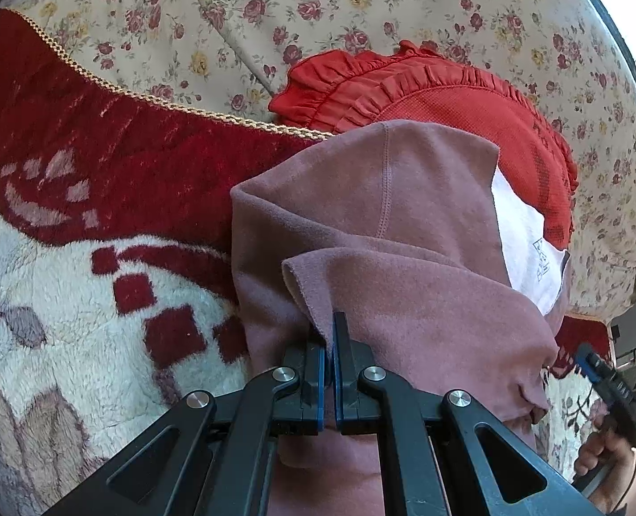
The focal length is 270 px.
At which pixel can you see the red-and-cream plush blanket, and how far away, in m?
(106, 215), 0.131 m

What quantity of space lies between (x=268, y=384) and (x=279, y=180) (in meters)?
0.108

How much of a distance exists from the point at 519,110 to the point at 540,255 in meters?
0.133

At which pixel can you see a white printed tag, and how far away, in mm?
(525,233), 168 mm

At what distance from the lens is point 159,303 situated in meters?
0.124

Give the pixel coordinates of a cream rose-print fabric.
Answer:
(329, 10)

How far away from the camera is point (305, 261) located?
0.113 m

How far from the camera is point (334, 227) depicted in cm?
14.5

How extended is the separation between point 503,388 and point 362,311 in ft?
0.445

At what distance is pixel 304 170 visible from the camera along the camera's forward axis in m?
0.148

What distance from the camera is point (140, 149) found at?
0.148 meters

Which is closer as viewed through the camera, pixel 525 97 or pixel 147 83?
pixel 525 97

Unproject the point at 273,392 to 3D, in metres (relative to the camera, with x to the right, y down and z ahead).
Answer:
(-0.013, 0.038, 0.071)

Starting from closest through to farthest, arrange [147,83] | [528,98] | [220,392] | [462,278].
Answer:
[220,392]
[462,278]
[147,83]
[528,98]

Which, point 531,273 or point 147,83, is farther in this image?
point 147,83

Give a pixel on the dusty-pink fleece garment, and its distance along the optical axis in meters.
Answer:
(400, 241), 0.144 meters

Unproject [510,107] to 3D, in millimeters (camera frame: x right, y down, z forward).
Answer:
(167, -132, 170)

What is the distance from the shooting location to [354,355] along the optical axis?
90 mm

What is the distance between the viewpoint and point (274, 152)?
16.7 cm

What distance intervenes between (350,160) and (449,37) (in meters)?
0.227

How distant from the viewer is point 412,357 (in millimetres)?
129
